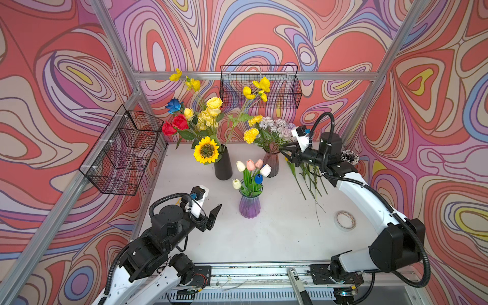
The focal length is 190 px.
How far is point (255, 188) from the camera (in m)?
0.747
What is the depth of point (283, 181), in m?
1.041
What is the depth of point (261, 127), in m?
0.876
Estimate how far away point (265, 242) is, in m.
0.833
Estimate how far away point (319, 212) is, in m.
0.925
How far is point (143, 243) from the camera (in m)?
0.459
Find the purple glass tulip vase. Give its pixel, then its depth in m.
(249, 208), 0.965 m
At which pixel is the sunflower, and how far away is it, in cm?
(206, 152), 66.7 cm
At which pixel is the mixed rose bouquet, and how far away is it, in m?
(185, 125), 0.694 m
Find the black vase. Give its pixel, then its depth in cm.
(222, 172), 103.2 cm
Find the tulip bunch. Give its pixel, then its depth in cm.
(253, 173), 77.4 cm
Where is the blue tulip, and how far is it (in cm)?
(259, 178), 67.2 cm
